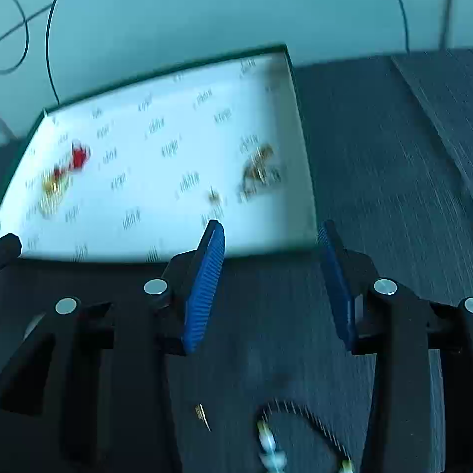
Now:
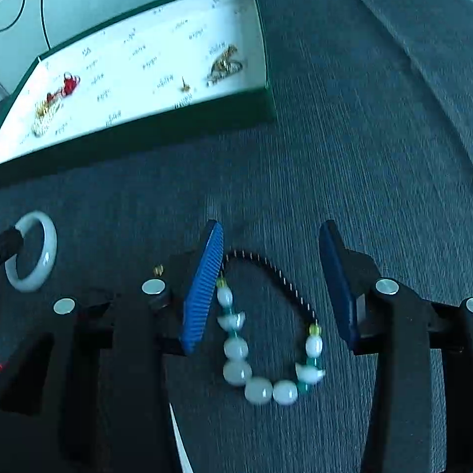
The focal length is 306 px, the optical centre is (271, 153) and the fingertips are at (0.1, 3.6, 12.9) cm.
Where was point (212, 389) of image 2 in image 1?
out of view
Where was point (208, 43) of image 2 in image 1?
[238, 133]
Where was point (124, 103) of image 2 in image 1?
[142, 201]
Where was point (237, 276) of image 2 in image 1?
[280, 425]
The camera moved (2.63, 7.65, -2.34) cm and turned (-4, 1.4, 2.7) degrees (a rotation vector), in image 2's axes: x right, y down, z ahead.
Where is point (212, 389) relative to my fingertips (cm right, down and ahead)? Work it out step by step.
In image 1: out of view, so can't triangulate
Depth by eye ≈ 11.9 cm
Right of the camera ≈ -3.0 cm
Down from the camera ≈ 12.0 cm
Offset = (right, down, depth) - fingertips = (-3.0, 12.0, 11.9) - (0.1, 3.6, 12.9) = (-3.1, 8.4, -1.0) cm
Between the fingers? no
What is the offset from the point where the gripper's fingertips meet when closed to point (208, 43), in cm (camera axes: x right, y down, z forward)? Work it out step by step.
In image 1: (238, 133)
Lens distortion: too large to triangulate
Depth by eye ≈ 29.1 cm
Right of the camera ≈ -6.4 cm
Down from the camera ≈ -11.2 cm
Offset = (right, down, depth) - fingertips = (-6.4, -11.2, 29.1) - (0.1, 3.6, 12.9) = (-6.5, -14.8, 16.2) cm
Between the fingers? no
